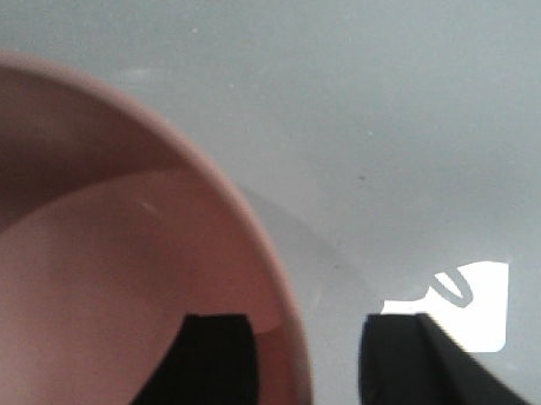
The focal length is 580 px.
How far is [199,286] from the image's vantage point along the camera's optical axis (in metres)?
0.164

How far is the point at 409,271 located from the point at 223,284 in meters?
0.054

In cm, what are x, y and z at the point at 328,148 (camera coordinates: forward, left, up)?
(16.4, -1.6, 1.5)

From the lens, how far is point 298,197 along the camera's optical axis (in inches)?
6.58

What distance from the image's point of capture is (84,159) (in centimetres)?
15.9

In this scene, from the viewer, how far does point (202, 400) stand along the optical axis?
8.5cm

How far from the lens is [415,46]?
15.7 centimetres

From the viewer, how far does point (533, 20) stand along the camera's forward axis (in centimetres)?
15.3

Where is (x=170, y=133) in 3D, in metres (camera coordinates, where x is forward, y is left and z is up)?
(0.166, 0.028, 0.020)

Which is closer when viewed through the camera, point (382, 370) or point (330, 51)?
point (382, 370)

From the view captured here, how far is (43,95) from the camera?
0.145m

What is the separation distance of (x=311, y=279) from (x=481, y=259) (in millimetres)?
50

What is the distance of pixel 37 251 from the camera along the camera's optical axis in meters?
0.163

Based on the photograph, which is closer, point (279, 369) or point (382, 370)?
point (382, 370)

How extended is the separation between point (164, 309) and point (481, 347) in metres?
0.093

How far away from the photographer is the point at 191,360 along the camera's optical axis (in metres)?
0.095

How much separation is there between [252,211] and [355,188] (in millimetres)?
30

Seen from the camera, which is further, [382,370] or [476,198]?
[476,198]

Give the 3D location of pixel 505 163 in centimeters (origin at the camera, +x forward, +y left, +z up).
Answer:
(16.0, -6.6, 1.1)

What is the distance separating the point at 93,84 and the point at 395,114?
84 millimetres

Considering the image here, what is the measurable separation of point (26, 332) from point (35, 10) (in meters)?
0.089
